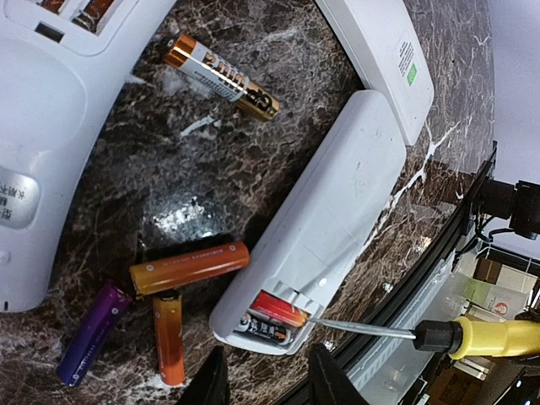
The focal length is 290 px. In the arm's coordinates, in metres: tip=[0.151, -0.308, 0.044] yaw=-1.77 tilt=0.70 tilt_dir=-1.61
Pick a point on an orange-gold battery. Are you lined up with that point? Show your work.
Orange-gold battery: at (153, 278)
Spot straight below the gripper: (239, 330)
Gap right in the image ≈ -0.027 m
Gap up in the image ≈ 0.033 m
Image right, in the arm's axes = (cos(yaw), sin(yaw)) = (cos(-1.77), sin(-1.77)) = (-0.198, -0.980)
Image up, in the arm's axes = (-sin(yaw), cos(yaw)) = (0.980, -0.198)
Move = gap right × image right + gap up × image up = -0.027 × (-0.198, -0.980) + 0.033 × (0.980, -0.198) = (0.038, 0.020) m
Goal = tip + move = (0.151, -0.308) + (0.038, 0.020) = (0.189, -0.288) m
Length of the move = √(0.038² + 0.020²) = 0.043 m
Lined up (within 0.02 m)? 0.043 ≥ 0.02, so no
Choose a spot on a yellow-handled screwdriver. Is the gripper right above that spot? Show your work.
Yellow-handled screwdriver: at (461, 337)
Spot straight below the gripper: (239, 330)
Gap right in the image ≈ 0.058 m
Gap up in the image ≈ 0.000 m
Image right, in the arm's axes = (cos(yaw), sin(yaw)) = (cos(-1.77), sin(-1.77)) = (-0.198, -0.980)
Image up, in the arm's axes = (-sin(yaw), cos(yaw)) = (0.980, -0.198)
Move = gap right × image right + gap up × image up = 0.058 × (-0.198, -0.980) + 0.000 × (0.980, -0.198) = (-0.011, -0.057) m
Goal = tip + move = (0.151, -0.308) + (-0.011, -0.057) = (0.140, -0.365) m
Length of the move = √((-0.011)² + (-0.057)²) = 0.058 m
Lined up (within 0.02 m)? 0.058 ≥ 0.02, so no
